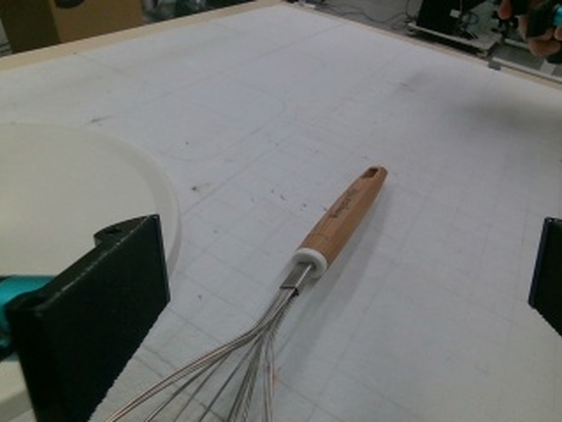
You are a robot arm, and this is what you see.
Input: What is the depth value of the spot at pixel (450, 169)?
A. 31.8 cm
B. 3.8 cm
C. 7.8 cm
D. 15.7 cm
Output: A
Input: What is the depth value of the spot at pixel (536, 101)?
A. 28.9 cm
B. 17.8 cm
C. 76.2 cm
D. 46.9 cm
Output: D
Input: What is the depth value of the spot at pixel (220, 315)?
A. 195.5 cm
B. 41.4 cm
C. 19.0 cm
D. 89.9 cm
Output: C
Input: What is the depth value of the spot at pixel (417, 262)?
A. 23.0 cm
B. 35.6 cm
Output: A
